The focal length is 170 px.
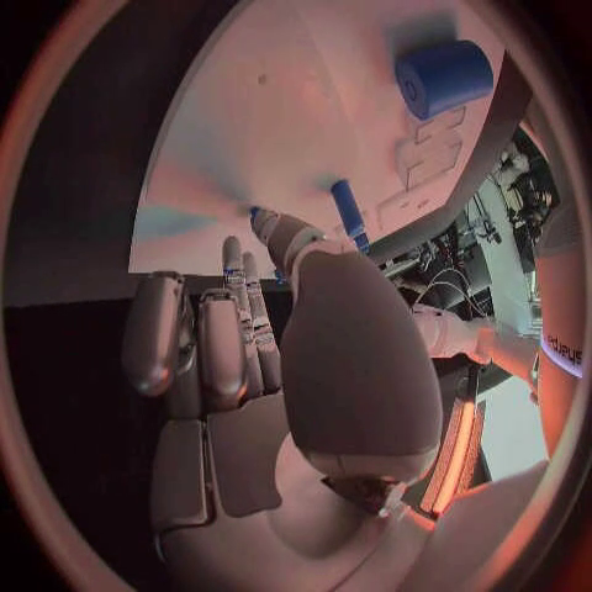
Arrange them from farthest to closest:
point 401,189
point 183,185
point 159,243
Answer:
point 401,189
point 159,243
point 183,185

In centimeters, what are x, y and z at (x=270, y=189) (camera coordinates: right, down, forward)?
(-1.7, -6.9, 12.2)

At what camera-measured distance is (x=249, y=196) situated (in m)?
0.121

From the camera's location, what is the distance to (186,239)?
5.35 inches

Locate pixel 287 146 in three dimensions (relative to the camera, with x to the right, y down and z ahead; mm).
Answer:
(-2, -79, 92)

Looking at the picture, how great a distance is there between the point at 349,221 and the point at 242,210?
3.53 inches

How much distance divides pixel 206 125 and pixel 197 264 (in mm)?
150

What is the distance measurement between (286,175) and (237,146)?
0.044 metres

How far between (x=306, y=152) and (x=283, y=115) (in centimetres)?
3.2

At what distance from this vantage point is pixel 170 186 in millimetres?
82

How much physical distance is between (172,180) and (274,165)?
7.0cm

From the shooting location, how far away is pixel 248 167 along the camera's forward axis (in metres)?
0.096

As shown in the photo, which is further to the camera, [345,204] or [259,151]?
[345,204]

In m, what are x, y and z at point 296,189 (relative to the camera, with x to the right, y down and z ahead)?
(0.005, -0.074, 0.131)

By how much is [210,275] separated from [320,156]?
0.195 meters

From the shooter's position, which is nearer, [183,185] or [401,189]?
[183,185]

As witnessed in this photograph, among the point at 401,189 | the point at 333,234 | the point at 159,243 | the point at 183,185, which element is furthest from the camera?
the point at 333,234

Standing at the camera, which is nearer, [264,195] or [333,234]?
[264,195]

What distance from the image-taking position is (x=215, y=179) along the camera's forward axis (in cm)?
9.4

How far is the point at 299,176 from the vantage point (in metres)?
0.119

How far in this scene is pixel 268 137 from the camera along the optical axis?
0.270 feet

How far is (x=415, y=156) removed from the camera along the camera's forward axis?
0.344 ft

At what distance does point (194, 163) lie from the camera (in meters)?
0.077
